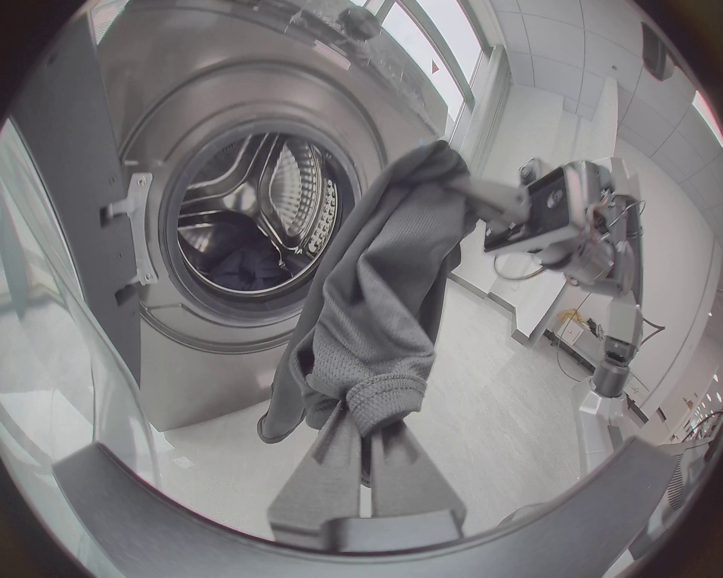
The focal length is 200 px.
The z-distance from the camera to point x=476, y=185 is 0.120 m.
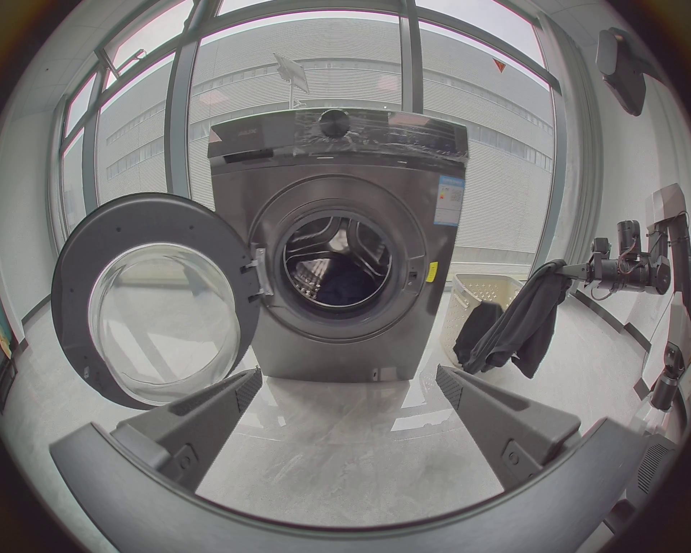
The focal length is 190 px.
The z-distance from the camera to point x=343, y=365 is 0.600 m.
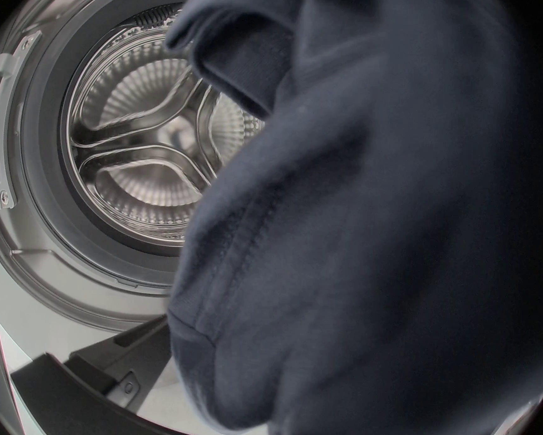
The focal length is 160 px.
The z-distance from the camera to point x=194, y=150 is 0.347 m.
